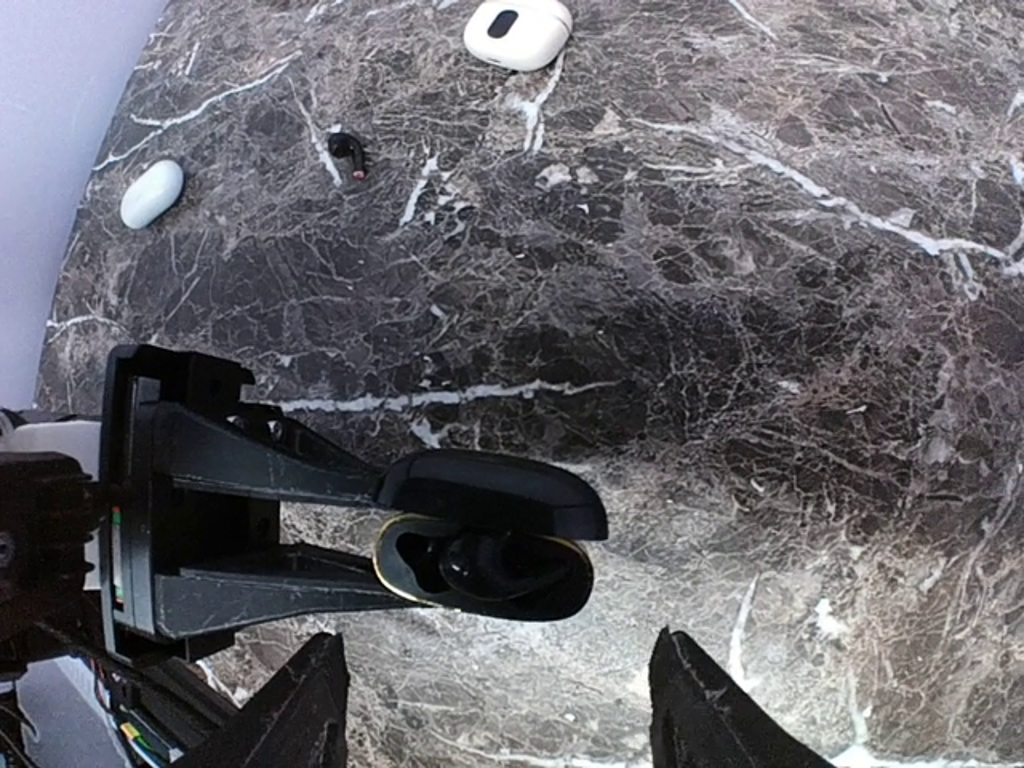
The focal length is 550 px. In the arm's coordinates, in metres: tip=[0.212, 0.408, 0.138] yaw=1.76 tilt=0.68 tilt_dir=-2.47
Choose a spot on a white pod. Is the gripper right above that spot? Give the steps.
White pod: at (157, 188)
Where the gripper would land: (543, 622)
Gap right in the image ≈ -0.302 m
Gap up in the image ≈ 0.229 m
Image right, in the arm's axes = (cos(yaw), sin(yaw)) = (cos(1.76), sin(1.76)) = (-0.188, 0.982)
Image up, in the arm's axes = (-sin(yaw), cos(yaw)) = (-0.982, -0.188)
Move = gap right × image right + gap up × image up = -0.302 × (-0.188, 0.982) + 0.229 × (-0.982, -0.188) = (-0.168, -0.340) m
New position = tip + move = (0.212, 0.408) + (-0.168, -0.340) = (0.044, 0.068) m
Distance to move = √((-0.168)² + (-0.340)²) = 0.379 m
Lined up (within 0.02 m)? 0.379 ≥ 0.02, so no
